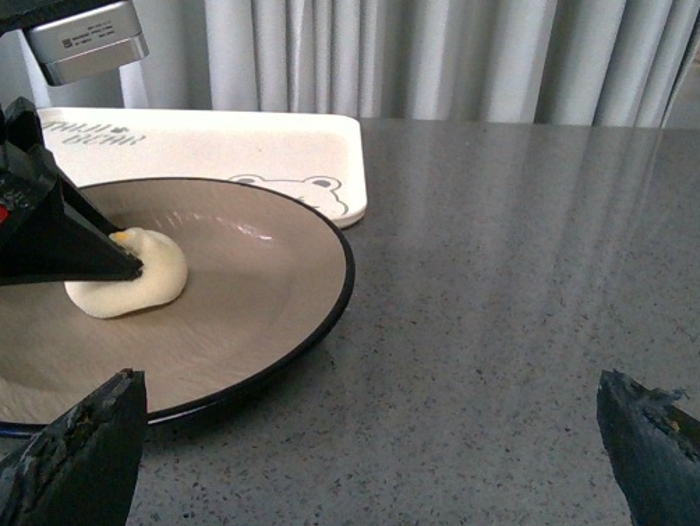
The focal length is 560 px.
Find a plate and give the pixel.
(261, 304)

What's the depth of pixel (396, 21) in this frame in mm?
668

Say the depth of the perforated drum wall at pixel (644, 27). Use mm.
can't see any perforated drum wall

How far away does pixel (191, 497) sit from the point where this was shot in mm?
223

